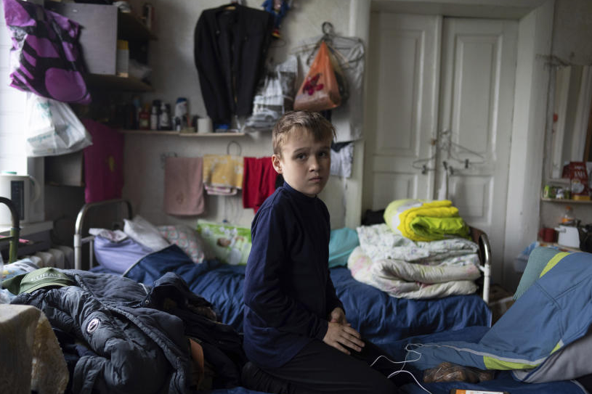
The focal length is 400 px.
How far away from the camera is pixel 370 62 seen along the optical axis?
3.24m

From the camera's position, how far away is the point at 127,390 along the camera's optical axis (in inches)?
37.2

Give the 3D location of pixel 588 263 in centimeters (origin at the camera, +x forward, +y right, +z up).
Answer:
(122, 89, -20)

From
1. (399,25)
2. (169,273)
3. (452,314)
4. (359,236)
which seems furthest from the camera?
(399,25)

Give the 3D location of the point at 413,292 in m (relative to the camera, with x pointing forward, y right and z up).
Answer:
(2.12, 0.62, -0.51)

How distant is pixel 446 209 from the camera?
2.48m

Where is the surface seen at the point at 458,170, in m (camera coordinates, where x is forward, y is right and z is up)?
(3.31, 1.33, 0.21)

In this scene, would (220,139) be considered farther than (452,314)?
Yes

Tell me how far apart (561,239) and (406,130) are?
1381 mm

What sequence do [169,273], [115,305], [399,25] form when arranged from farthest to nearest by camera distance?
[399,25], [169,273], [115,305]

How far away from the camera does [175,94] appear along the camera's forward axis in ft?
10.0

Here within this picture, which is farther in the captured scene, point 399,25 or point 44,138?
point 399,25

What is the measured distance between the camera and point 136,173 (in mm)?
3081

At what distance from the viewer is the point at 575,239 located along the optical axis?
283 centimetres

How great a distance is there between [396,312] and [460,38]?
7.84 feet

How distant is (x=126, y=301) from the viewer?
1353 millimetres

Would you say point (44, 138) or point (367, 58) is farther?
point (367, 58)

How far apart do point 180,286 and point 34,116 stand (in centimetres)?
143

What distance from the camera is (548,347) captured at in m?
1.18

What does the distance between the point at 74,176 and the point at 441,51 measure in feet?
9.29

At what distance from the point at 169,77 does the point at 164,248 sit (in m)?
1.38

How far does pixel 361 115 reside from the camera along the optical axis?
2.97 m

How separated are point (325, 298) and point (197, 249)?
52.7 inches
